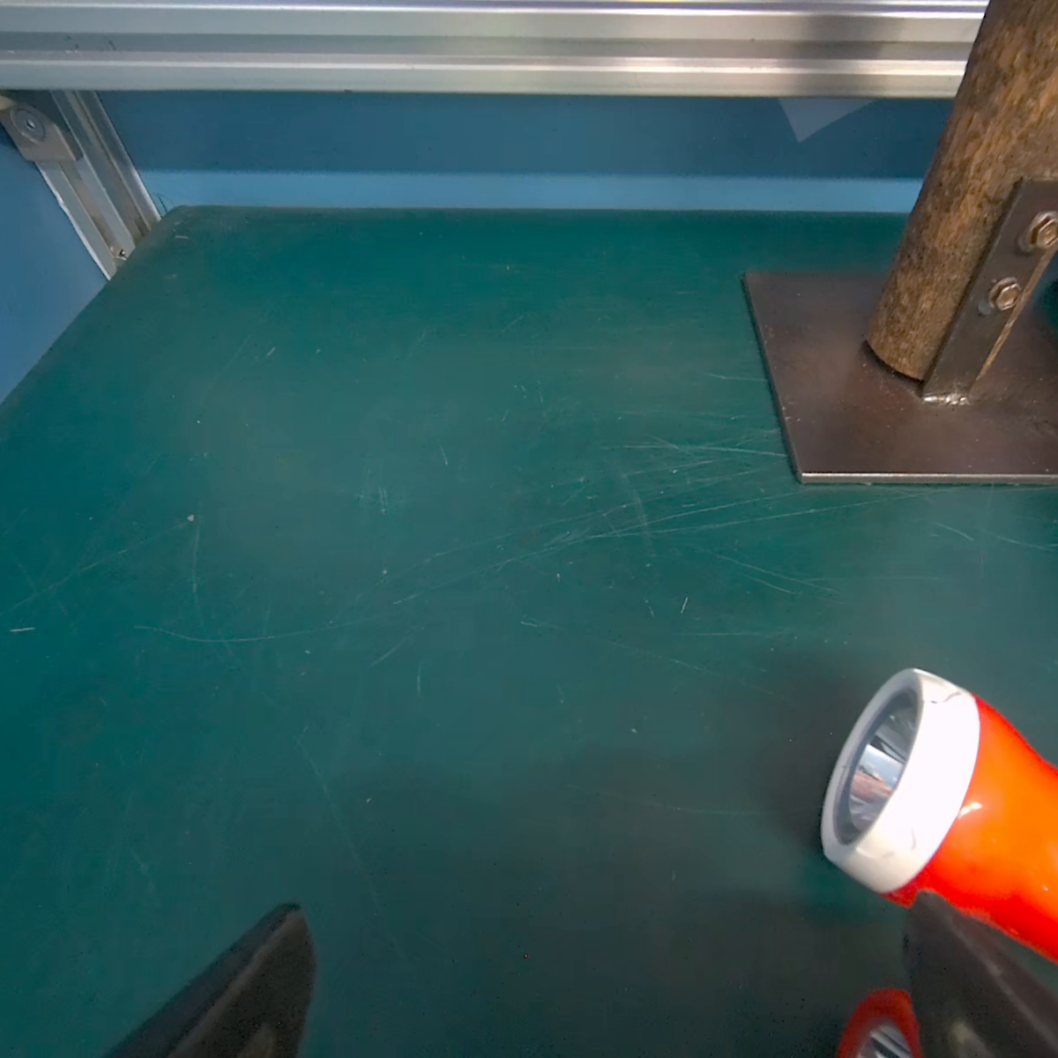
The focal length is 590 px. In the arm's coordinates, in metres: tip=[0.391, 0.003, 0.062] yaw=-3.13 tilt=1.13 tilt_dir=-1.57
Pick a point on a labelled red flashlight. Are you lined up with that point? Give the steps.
Labelled red flashlight: pixel (957, 817)
Where the gripper would land if lowered vertically: (599, 944)
Gap right in the picture ≈ 0.065 m
Gap up in the picture ≈ 0.013 m
Picture right, in the arm's axes = (cos(yaw), sin(yaw)) = (cos(-3.13), sin(-3.13)) = (-1.000, -0.012)
Picture up, in the arm's axes = (-sin(yaw), cos(yaw)) = (0.012, -1.000)
Move = gap right × picture right + gap up × picture up = 0.065 × (-1.000, -0.012) + 0.013 × (0.012, -1.000) = (-0.065, -0.014) m
Goal = tip + move = (0.391, 0.003) + (-0.065, -0.014) = (0.326, -0.011) m
Length of the move = √((-0.065)² + (-0.014)²) = 0.066 m
Lined up (within 0.02 m)? 0.066 ≥ 0.02, so no
